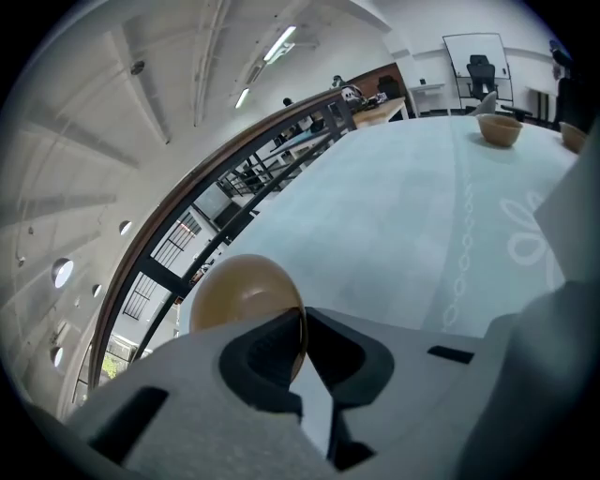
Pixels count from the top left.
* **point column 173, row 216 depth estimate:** 35.1cm
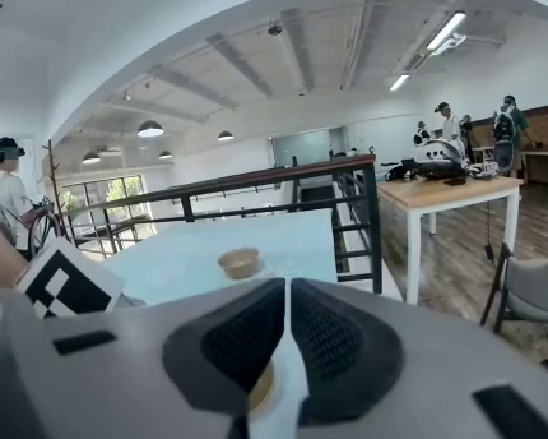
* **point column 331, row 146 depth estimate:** 521.6cm
